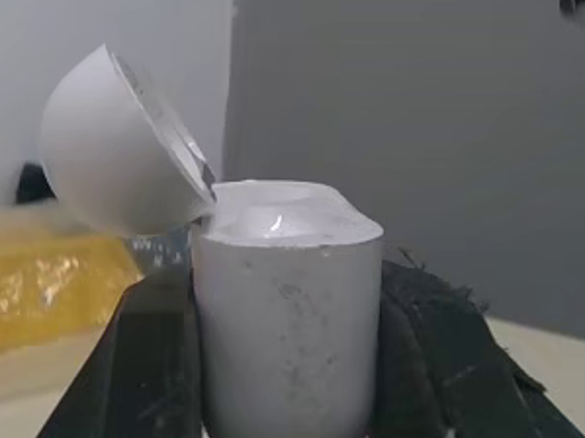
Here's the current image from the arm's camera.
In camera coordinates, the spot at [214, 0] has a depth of 0.929 meters.
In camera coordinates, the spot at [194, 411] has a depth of 0.069 meters.
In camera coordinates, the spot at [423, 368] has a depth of 0.072 meters.
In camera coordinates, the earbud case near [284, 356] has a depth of 0.077 meters.
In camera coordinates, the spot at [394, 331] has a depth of 0.081 meters.
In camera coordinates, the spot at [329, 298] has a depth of 0.078 meters.
